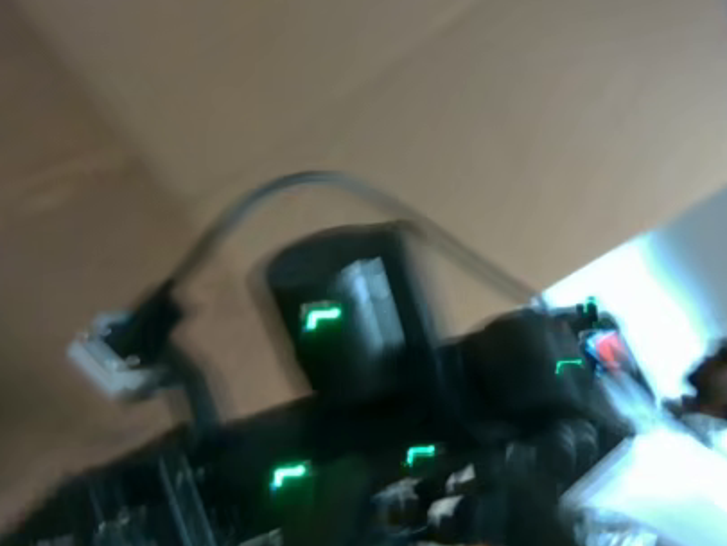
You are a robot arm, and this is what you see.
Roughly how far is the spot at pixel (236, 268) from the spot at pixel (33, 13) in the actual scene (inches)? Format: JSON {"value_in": 16.0}
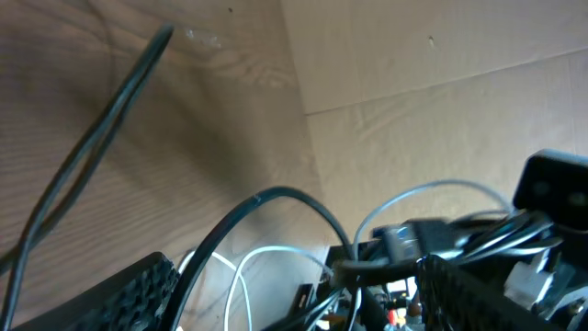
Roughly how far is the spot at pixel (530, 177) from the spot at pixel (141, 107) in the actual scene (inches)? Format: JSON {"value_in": 11.7}
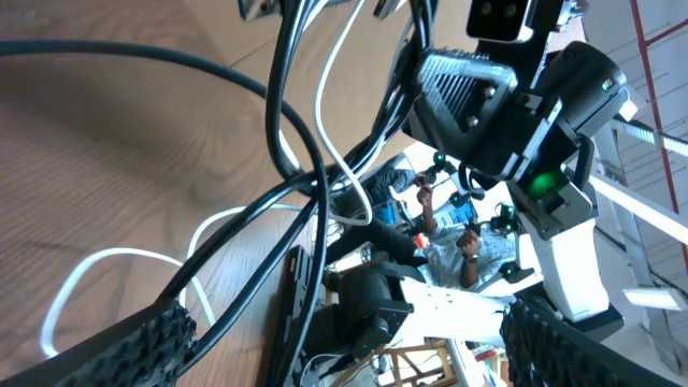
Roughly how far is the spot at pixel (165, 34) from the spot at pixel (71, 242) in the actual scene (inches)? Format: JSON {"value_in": 18.4}
